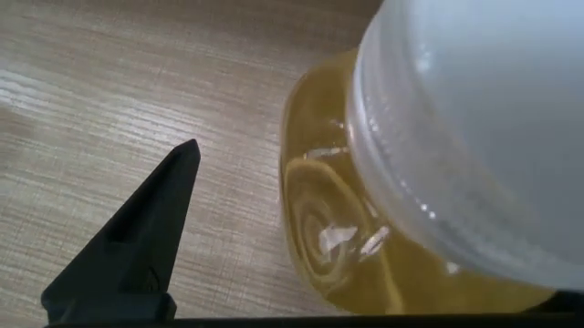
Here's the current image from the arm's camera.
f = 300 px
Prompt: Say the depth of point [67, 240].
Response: I'd estimate 19.1 centimeters.

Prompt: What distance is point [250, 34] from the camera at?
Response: Somewhere near 23.2 centimeters.

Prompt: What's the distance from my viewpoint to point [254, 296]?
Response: Around 18.3 centimeters.

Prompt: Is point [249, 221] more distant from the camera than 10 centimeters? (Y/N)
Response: Y

